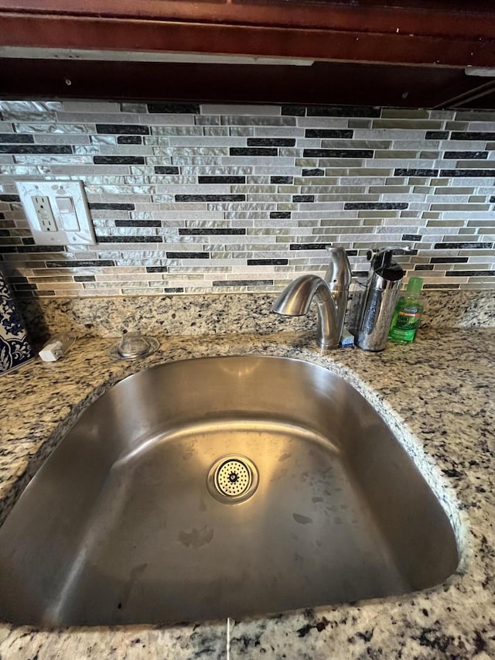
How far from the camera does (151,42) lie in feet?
1.13

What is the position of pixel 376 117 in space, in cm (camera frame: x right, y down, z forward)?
(27, -44, 68)

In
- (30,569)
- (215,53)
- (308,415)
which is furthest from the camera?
(308,415)

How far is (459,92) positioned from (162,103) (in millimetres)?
536

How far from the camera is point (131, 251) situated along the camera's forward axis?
2.48 ft

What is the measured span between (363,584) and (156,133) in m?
0.91

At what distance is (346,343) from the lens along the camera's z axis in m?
0.81

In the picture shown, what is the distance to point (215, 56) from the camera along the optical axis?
0.36m

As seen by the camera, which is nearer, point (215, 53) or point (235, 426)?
point (215, 53)

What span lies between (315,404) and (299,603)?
1.31 ft

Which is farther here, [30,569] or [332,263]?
[332,263]

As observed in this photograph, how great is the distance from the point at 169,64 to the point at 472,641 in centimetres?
86

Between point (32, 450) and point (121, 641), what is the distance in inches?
12.3

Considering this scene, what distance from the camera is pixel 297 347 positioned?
82cm

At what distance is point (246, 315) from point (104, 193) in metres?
0.42

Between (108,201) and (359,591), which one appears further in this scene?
(108,201)

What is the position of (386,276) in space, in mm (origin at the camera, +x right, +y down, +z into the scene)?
(305, -117, 719)

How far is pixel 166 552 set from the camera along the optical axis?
23.8 inches

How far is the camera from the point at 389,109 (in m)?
0.67

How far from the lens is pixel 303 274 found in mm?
821

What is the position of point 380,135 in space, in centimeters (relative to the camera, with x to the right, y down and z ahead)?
(28, -41, 69)

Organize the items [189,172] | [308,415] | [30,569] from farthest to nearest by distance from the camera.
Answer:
[308,415] → [189,172] → [30,569]

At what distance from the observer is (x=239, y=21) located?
13.1 inches
